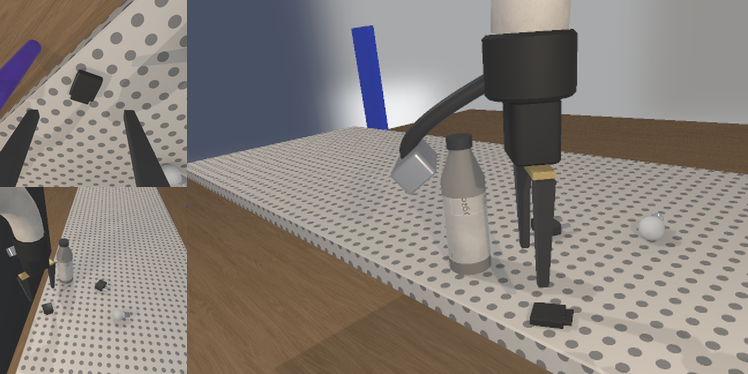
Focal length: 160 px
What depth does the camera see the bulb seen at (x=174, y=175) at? Around 25.7 cm.
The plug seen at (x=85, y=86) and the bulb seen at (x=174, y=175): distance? ~20.9 cm
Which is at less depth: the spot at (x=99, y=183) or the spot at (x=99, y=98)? I'd say the spot at (x=99, y=98).
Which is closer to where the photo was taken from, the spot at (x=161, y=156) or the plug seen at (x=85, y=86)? The plug seen at (x=85, y=86) is closer.
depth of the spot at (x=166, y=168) About 26.6 cm from the camera.
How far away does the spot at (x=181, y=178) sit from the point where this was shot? Around 27.2 cm.
